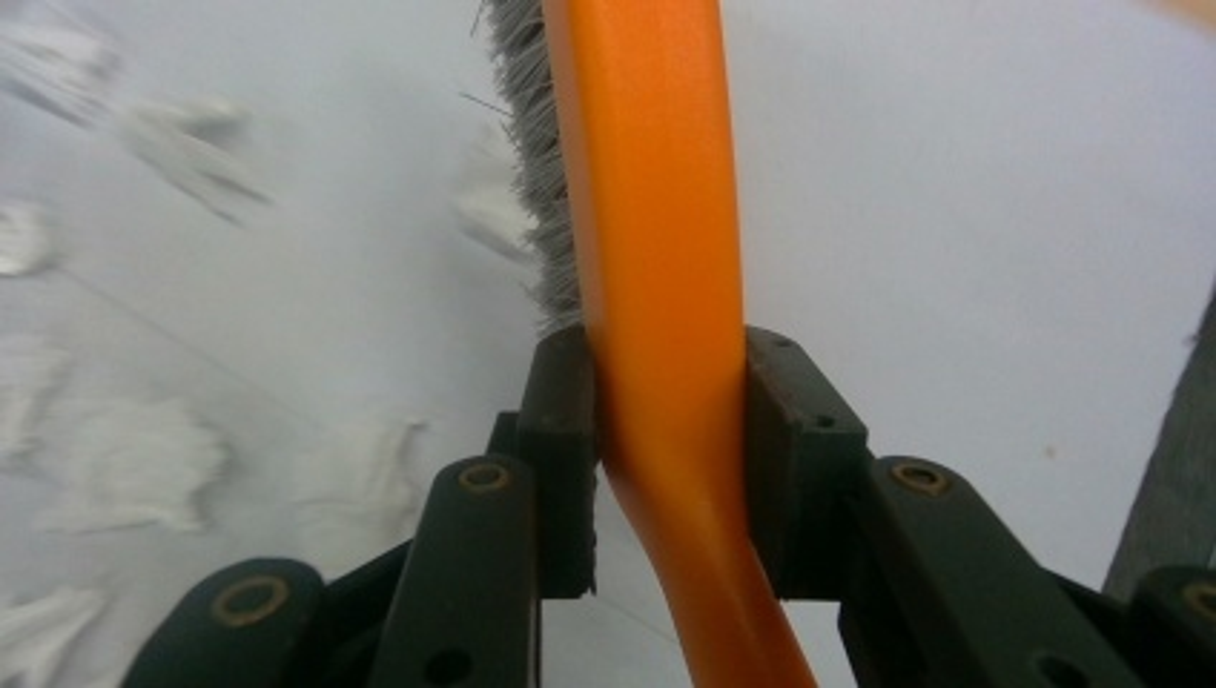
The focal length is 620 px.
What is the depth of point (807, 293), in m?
0.211
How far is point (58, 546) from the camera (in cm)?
18.4
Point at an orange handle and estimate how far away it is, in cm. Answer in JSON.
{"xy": [635, 50], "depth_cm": 8.1}
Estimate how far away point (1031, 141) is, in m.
0.225
